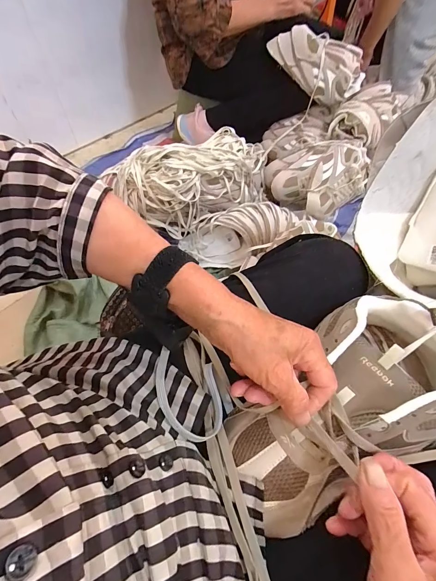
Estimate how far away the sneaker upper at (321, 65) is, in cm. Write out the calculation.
Edge pixels: (291, 28), (354, 93)
True size ~ 25.6 cm
Size in pixels = sqrt((354 - 291)**2 + (93 - 28)**2) = 91 px
Focal length ~ 290 px
Distance from the camera = focal length * true size / size in pixels = 290 * 25.6 / 91 = 81.6 cm
